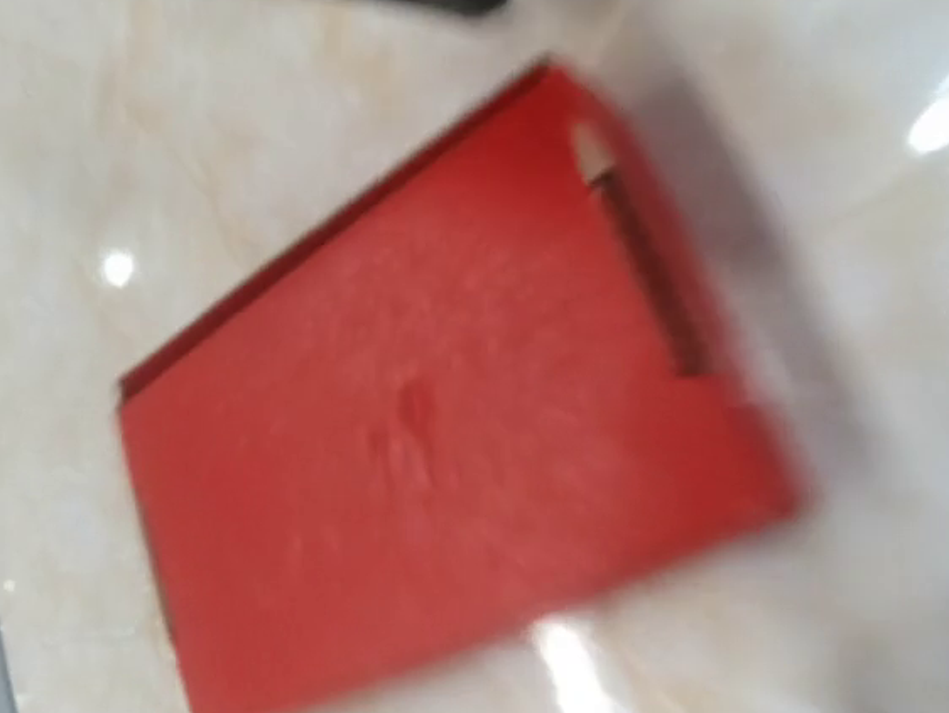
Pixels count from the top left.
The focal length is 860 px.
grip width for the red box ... 0.084 meters.
